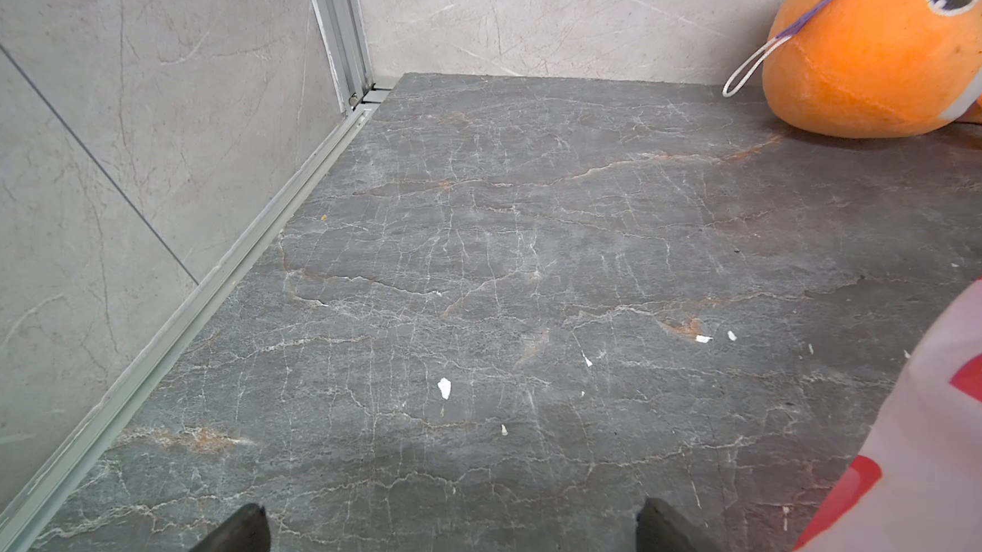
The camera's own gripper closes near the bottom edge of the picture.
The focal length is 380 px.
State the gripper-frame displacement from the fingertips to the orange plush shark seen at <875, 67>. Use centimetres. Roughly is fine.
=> 25 cm right; 11 cm up; 19 cm forward.
